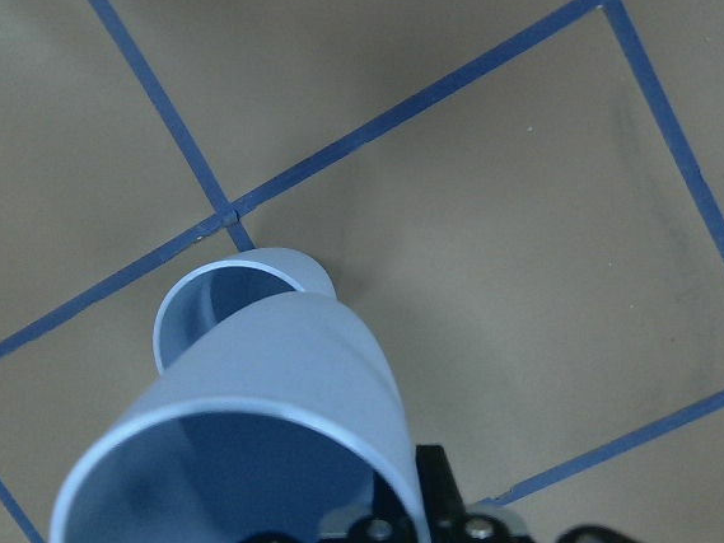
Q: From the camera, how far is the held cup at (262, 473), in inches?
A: 8 inches.
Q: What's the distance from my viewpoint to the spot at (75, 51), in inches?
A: 13 inches.
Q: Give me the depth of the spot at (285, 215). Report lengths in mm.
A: It's 348 millimeters away.
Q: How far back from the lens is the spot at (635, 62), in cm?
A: Approximately 31 centimeters.
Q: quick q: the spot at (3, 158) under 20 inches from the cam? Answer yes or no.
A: yes
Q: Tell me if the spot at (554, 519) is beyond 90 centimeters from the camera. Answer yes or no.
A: no
